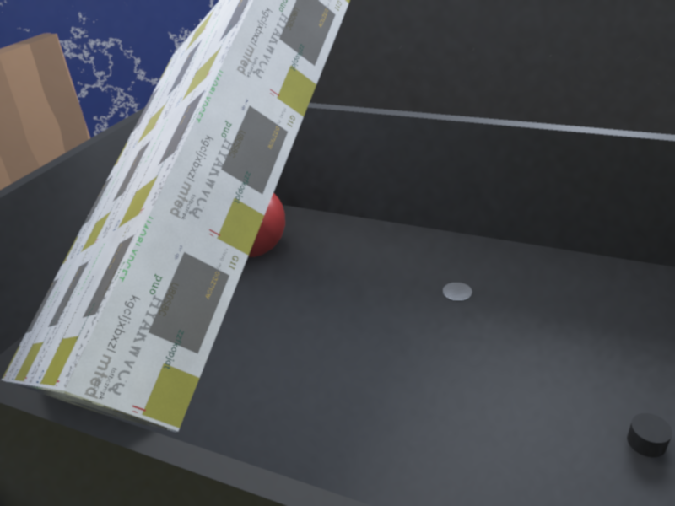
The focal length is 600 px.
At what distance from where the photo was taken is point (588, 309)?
48.7 centimetres

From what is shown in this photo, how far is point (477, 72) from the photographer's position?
0.822m

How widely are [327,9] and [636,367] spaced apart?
1.077ft

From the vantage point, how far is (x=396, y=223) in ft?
2.019

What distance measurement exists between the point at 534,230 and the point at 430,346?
0.174 metres

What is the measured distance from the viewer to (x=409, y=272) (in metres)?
0.545

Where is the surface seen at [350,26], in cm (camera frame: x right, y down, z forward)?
(1.9, -32.6, 85.7)

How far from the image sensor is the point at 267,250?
565mm

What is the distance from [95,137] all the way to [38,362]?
0.290 metres

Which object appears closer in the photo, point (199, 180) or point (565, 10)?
point (199, 180)

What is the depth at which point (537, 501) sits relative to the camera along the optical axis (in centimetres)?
35.1

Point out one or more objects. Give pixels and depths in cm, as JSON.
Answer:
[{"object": "cap", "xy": [649, 435], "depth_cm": 36.7}, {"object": "coin", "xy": [457, 292], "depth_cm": 51.4}, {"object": "box", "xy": [179, 216], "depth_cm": 28.6}]

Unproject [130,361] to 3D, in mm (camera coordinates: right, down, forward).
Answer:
(-91, 48, 262)

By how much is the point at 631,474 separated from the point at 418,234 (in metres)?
0.297

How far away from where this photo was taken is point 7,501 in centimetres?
36.6

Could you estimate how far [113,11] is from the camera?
7.944 ft

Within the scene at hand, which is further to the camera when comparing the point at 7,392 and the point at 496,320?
the point at 496,320

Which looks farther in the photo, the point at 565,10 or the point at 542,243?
the point at 565,10
